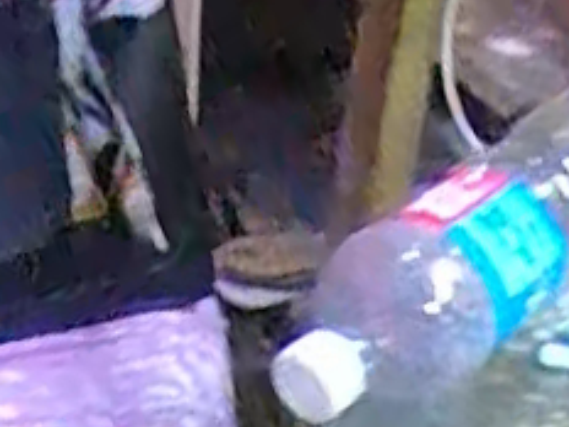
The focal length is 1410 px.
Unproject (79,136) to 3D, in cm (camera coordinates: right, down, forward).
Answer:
(-13.5, -5.1, 92.7)

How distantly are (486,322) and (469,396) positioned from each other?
35 millimetres

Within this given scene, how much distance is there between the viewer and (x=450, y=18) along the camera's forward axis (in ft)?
2.977

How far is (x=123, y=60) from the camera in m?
0.903

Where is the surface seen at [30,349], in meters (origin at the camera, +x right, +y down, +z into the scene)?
(-0.164, 0.088, 0.903)

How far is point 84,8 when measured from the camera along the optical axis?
85.9 cm

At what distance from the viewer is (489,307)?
604 mm

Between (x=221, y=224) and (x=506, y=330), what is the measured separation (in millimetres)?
598

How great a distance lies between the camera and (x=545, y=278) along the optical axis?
0.617 meters

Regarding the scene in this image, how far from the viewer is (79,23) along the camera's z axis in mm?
859

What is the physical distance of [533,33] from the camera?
98.8 centimetres

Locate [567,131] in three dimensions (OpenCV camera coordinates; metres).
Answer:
(0.140, -0.041, 0.709)

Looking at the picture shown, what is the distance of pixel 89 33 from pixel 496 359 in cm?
36.7

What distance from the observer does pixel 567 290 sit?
676mm

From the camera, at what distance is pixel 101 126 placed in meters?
0.930
